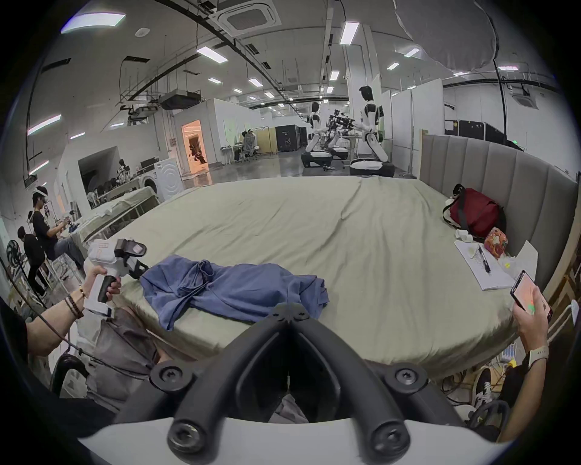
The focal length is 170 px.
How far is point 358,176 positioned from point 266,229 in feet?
2.80

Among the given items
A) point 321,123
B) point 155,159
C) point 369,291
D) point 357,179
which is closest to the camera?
point 369,291

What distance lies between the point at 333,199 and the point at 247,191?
1.726 feet

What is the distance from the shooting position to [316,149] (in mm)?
4069

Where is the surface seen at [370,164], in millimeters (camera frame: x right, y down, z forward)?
(1187, -1020, 2244)

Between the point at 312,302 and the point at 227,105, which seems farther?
the point at 227,105

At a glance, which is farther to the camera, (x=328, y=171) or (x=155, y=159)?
(x=155, y=159)

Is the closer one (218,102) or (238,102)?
(218,102)

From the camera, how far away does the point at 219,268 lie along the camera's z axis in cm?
35.7

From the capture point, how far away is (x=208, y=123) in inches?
224.92

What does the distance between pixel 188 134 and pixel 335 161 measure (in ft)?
21.96

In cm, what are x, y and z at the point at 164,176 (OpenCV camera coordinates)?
(-209.9, -94.9, 226.3)

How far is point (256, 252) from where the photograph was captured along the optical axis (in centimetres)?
45.4

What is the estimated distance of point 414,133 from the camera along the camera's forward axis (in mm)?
2262

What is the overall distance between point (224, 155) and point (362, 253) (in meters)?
7.54

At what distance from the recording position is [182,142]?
6140 mm

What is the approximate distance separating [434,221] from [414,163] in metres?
2.96

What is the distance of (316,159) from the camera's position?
3.60 metres

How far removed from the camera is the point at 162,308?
27.7cm

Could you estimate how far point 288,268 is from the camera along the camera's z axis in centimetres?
38.9

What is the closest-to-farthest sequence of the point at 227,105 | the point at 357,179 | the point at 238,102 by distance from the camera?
the point at 357,179 < the point at 227,105 < the point at 238,102

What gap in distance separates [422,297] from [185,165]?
29.062ft

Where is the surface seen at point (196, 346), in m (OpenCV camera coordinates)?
(-0.180, 0.218, 0.250)
